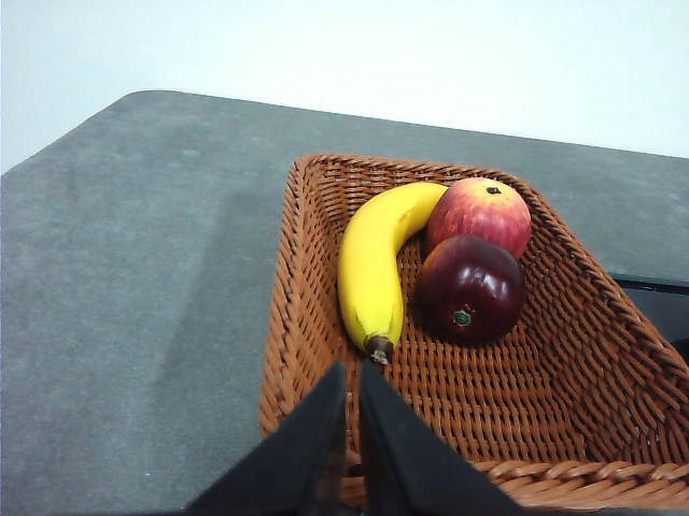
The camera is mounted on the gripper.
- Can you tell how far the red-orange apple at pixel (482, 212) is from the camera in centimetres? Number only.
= 31.7
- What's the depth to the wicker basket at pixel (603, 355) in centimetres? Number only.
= 26.3
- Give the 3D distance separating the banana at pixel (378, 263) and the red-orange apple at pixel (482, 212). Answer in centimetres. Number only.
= 8.1
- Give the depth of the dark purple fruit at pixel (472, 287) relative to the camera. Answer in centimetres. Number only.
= 27.3
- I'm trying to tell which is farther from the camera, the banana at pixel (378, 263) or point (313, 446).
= banana at pixel (378, 263)
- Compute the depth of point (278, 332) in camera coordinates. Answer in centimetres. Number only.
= 21.5
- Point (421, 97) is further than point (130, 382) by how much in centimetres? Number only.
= 43.2
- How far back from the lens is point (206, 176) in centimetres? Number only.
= 47.1
